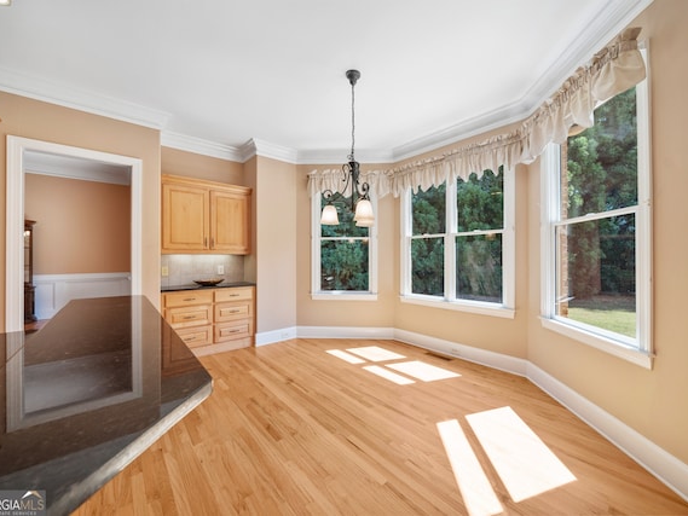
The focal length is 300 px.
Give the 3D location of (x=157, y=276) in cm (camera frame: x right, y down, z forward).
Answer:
(-208, 20, 351)

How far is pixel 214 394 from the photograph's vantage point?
9.16ft

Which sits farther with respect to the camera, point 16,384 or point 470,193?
point 470,193

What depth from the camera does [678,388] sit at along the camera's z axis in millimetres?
1594

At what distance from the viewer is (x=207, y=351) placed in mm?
3970

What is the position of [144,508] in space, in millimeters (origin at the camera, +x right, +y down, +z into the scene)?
(-999, 1259, 1573)

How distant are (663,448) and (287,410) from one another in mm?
2440

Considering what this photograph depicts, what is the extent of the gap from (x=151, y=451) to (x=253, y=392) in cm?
93

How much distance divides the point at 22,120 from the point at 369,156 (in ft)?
12.2

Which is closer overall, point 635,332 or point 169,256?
point 635,332

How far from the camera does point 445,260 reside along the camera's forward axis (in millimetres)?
3899

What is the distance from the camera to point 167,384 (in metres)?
0.76

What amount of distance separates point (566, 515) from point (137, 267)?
13.2 ft

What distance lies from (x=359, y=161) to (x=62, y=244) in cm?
512

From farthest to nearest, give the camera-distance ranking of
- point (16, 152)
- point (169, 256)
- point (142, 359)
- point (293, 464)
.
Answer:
point (169, 256) → point (16, 152) → point (293, 464) → point (142, 359)

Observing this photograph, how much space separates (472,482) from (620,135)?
2429 millimetres

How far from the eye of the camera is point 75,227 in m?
5.37

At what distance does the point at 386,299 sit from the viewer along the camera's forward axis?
4.56 meters

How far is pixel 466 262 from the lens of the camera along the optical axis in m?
3.72

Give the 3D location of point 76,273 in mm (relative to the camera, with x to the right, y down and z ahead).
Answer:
(-4543, 269, 5383)

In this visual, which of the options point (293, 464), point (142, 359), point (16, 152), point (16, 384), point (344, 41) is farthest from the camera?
point (16, 152)

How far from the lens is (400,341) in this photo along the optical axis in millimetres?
4419
